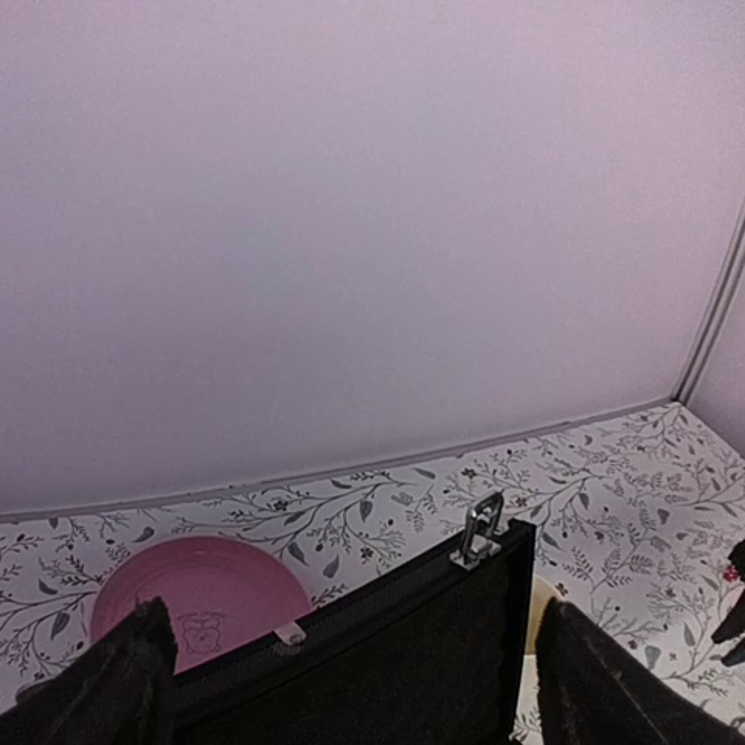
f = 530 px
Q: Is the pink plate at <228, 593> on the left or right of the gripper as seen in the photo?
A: Left
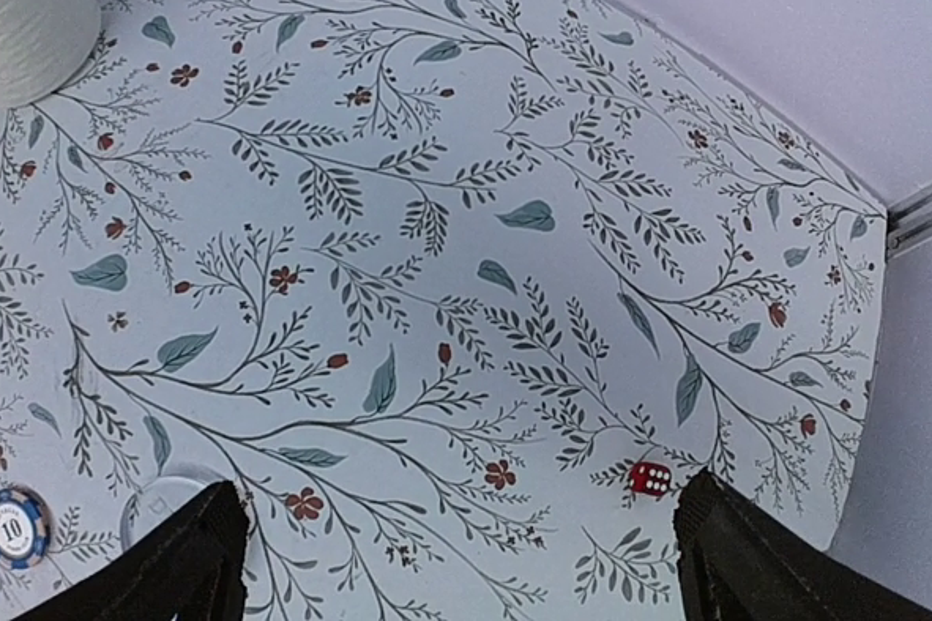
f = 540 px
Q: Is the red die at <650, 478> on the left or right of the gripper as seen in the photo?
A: Right
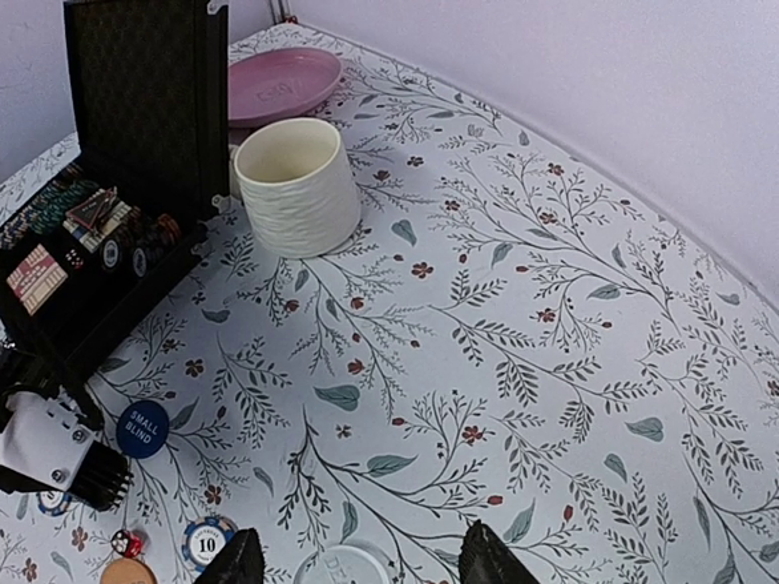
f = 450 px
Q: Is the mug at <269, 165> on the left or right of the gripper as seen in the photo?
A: Left
